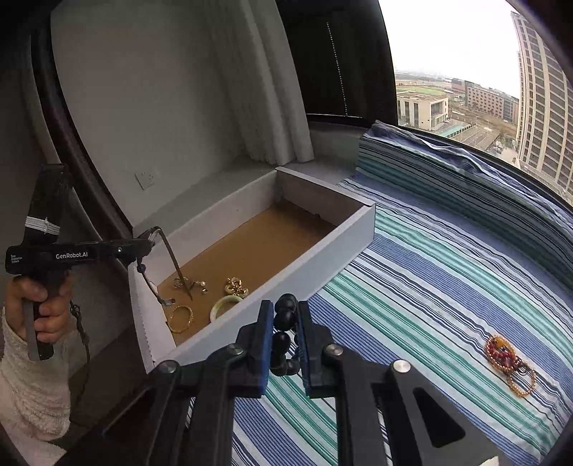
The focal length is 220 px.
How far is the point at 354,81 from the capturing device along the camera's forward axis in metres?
0.60

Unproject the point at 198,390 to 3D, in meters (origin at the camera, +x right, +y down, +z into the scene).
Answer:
(-0.028, 0.046, 0.057)

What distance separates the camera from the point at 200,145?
2.852 feet

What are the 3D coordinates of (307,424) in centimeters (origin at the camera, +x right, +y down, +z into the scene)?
(3.4, 25.6, 24.1)

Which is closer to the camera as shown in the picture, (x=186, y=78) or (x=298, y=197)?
(x=298, y=197)

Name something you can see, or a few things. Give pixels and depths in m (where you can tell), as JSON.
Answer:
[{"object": "black bead bracelet", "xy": [285, 317]}, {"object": "pale bangle", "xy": [224, 305]}, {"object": "striped cloth", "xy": [430, 272], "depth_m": 0.359}]

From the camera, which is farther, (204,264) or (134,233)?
(134,233)

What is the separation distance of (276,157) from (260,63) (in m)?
0.38

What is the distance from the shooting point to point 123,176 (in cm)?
71.6

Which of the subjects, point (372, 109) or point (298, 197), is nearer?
point (298, 197)

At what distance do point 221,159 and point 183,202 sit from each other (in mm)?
291

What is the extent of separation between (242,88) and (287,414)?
984mm

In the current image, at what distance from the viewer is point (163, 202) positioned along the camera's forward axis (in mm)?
885

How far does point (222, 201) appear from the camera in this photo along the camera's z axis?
0.54m

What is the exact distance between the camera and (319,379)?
69 millimetres

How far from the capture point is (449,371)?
227mm

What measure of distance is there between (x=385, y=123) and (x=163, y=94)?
0.89m

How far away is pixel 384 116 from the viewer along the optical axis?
0.61 metres
